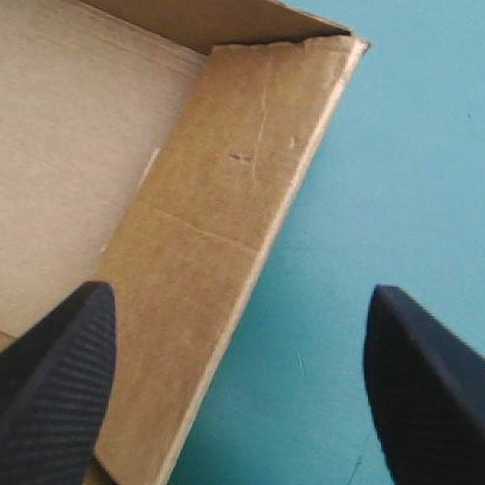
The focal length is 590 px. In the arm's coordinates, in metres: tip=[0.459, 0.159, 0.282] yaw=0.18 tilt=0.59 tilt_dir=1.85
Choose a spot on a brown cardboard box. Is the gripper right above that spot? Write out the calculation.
Brown cardboard box: at (83, 108)
Going straight down, the gripper lands at: (258, 315)
Gap right in the image ≈ -0.096 m
Gap up in the image ≈ 0.109 m
Image right, in the arm's axes = (cos(yaw), sin(yaw)) = (cos(0.18), sin(0.18)) = (0.984, 0.179)
Image up, in the arm's axes = (-sin(yaw), cos(yaw)) = (-0.179, 0.984)
Move = gap right × image right + gap up × image up = -0.096 × (0.984, 0.179) + 0.109 × (-0.179, 0.984) = (-0.114, 0.090) m
Goal = tip + move = (0.459, 0.159) + (-0.114, 0.090) = (0.345, 0.249) m
Distance to move = √((-0.114)² + 0.090²) = 0.145 m
Lined up (within 0.02 m)? 0.145 ≥ 0.02, so no
